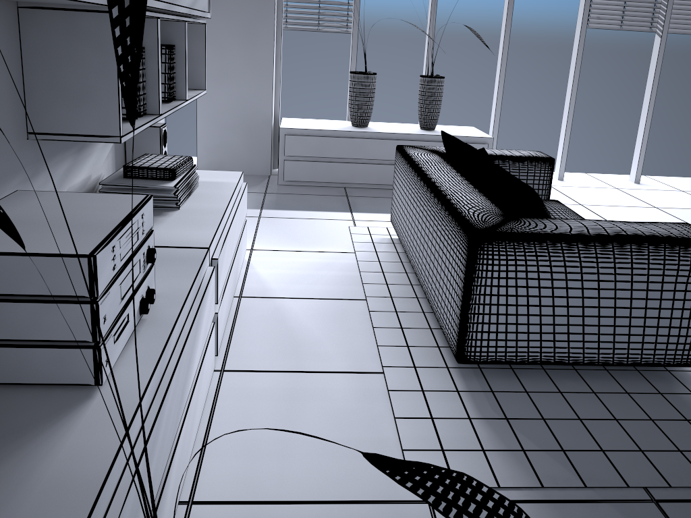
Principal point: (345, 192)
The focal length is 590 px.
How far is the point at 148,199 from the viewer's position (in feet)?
4.76

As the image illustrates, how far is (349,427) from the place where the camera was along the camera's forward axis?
1.79 metres

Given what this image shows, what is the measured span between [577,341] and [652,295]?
0.30 m

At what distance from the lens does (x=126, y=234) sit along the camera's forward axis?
4.18ft

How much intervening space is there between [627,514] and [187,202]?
5.99 feet

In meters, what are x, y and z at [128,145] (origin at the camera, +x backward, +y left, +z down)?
(-2.83, 1.03, -0.23)

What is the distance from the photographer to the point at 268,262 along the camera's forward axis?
3.05 metres

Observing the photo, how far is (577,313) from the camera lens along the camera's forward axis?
2.03 metres

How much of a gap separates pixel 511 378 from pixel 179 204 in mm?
1406

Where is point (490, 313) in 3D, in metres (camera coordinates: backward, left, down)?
(-2.01, -0.49, 0.41)

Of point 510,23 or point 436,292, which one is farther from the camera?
point 510,23

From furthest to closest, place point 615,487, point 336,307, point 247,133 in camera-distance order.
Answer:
point 247,133
point 336,307
point 615,487

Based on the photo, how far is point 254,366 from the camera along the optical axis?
2094 millimetres

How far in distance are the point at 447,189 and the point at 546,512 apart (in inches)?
50.6

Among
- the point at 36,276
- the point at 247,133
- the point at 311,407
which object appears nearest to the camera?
the point at 36,276

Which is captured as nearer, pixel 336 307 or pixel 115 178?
pixel 115 178

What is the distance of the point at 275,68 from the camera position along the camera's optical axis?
4.98 metres

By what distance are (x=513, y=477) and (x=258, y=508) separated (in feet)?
2.27

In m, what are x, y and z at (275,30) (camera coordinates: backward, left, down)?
(-4.79, 0.56, -1.31)

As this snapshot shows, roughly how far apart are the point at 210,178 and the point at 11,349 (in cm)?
177

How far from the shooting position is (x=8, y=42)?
1.68 meters

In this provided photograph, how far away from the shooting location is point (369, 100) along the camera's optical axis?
471cm

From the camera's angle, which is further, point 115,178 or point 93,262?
point 115,178
